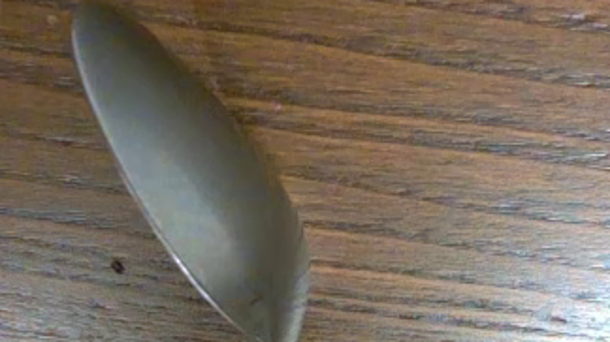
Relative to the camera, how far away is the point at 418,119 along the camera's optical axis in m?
0.080

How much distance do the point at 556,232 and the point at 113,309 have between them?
6.5cm

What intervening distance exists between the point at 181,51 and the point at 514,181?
47 mm

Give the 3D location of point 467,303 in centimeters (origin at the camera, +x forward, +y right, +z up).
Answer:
(8.8, 2.4, -1.9)

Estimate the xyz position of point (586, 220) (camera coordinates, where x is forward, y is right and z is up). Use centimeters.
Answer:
(8.4, 3.8, -0.7)

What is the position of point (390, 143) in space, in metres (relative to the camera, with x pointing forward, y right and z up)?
(0.081, 0.011, 0.003)

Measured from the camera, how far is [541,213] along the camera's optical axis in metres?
0.083

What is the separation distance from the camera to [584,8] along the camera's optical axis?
0.246ft

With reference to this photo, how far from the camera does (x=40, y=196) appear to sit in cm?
8.4

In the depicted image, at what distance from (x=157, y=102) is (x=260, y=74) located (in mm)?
14

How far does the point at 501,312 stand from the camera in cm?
8.9

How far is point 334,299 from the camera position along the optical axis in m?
0.089

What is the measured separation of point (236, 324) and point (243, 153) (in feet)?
0.082

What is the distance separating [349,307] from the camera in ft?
0.292

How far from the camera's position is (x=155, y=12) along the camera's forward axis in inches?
3.02

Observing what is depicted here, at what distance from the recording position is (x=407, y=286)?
3.45 inches

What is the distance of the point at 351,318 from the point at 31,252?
0.048 metres
